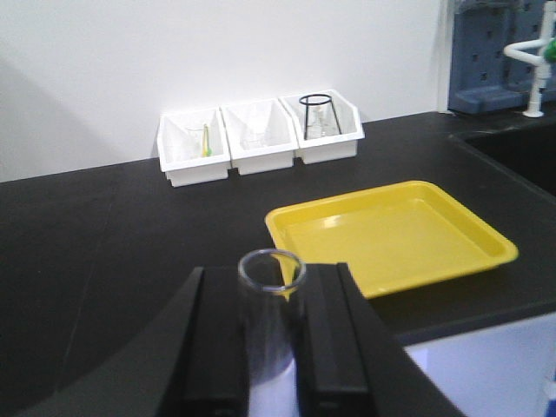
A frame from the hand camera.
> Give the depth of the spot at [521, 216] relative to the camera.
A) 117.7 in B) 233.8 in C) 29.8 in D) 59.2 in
C) 29.8 in
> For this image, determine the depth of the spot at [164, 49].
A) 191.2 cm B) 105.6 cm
B) 105.6 cm
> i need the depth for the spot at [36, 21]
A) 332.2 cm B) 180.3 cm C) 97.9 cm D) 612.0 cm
C) 97.9 cm
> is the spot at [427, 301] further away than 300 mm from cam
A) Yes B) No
A) Yes
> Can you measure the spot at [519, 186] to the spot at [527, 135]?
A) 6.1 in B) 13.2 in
B) 13.2 in
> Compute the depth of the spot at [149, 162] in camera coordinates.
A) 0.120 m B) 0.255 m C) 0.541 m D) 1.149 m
D) 1.149 m
